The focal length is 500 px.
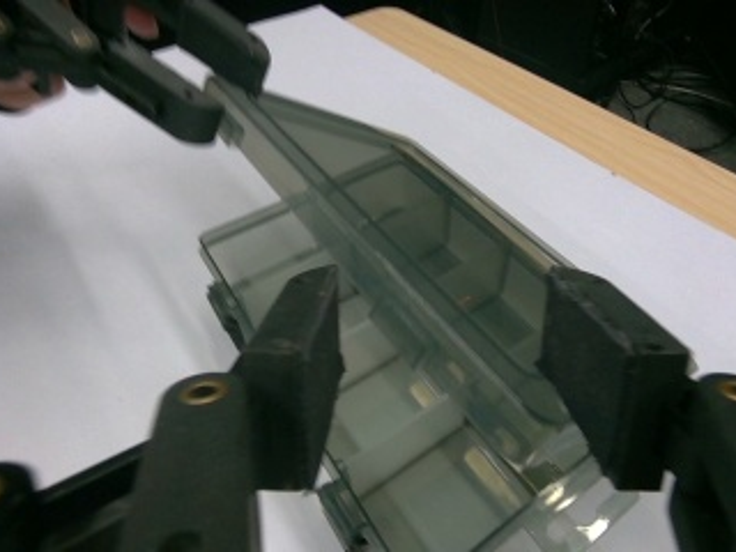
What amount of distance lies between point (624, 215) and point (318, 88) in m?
0.277

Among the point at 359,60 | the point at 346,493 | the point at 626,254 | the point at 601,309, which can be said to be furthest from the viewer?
the point at 359,60

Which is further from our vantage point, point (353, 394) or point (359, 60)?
point (359, 60)

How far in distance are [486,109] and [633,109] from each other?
138.0cm

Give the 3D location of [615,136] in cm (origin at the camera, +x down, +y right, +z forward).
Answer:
(-11.7, 20.8, 40.5)

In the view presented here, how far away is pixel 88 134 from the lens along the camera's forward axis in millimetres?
409

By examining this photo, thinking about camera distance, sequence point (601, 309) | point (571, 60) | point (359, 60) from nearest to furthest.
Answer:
point (601, 309)
point (359, 60)
point (571, 60)

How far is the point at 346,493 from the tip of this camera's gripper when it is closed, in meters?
0.099

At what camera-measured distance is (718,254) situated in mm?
282

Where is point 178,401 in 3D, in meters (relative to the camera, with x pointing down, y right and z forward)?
(0.016, -0.024, 0.066)

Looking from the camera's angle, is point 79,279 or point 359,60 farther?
point 359,60

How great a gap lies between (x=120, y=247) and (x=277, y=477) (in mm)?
287

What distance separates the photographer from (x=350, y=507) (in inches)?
7.00

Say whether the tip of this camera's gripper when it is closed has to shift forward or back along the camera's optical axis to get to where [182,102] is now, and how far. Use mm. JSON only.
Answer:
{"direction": "forward", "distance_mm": 61}

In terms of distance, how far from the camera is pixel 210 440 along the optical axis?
0.059 metres

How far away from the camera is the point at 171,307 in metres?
0.286

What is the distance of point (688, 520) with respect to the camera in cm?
6.3

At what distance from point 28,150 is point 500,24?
1423 millimetres

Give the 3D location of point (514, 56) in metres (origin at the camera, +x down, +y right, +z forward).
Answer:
(-0.678, 0.452, 1.508)

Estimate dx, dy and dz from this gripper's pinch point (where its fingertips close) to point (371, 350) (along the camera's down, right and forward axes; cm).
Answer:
(3.0, -1.4, 14.2)

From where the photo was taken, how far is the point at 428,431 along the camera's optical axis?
20.3 cm

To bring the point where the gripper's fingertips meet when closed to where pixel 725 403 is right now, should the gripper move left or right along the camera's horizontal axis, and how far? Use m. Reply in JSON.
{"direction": "right", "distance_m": 0.029}

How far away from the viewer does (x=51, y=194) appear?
0.360m

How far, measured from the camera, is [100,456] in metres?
0.231

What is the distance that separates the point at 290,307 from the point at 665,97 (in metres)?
1.839

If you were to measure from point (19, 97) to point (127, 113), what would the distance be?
0.659ft

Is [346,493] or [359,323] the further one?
[359,323]
